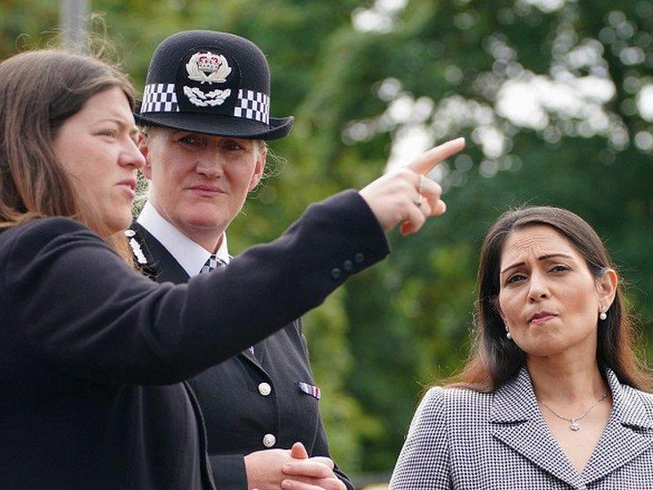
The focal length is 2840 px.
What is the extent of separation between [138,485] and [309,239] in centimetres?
58

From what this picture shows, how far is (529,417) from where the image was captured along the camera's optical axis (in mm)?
8553

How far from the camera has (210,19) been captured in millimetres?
37550

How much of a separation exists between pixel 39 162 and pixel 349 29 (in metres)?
29.2

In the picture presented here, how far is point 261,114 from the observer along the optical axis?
7.54 m

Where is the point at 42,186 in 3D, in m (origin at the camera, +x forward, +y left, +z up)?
(5.03, 0.50, 0.10)

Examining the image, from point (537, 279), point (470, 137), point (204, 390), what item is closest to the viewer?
point (204, 390)

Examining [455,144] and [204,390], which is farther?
[204,390]

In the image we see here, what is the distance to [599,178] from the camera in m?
32.1

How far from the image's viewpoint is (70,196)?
507cm

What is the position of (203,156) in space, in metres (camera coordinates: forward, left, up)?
(7.39, 0.32, 0.23)

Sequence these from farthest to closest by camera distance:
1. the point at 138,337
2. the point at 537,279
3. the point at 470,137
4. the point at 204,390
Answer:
the point at 470,137 > the point at 537,279 > the point at 204,390 > the point at 138,337

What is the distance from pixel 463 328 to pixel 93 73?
3087 cm

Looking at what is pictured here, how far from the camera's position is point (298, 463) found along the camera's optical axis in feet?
21.4

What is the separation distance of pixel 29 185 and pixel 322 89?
92.9 ft

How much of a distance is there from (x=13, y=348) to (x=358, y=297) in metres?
44.2

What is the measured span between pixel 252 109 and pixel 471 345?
7.54 feet

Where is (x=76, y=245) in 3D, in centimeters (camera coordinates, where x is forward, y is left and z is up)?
(479, 42, 0)

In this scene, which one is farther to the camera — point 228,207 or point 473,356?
point 473,356

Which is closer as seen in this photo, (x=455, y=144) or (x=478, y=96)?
(x=455, y=144)

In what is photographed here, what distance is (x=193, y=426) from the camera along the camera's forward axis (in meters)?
5.36

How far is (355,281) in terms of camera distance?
157 ft

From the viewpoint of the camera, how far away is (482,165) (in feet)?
107
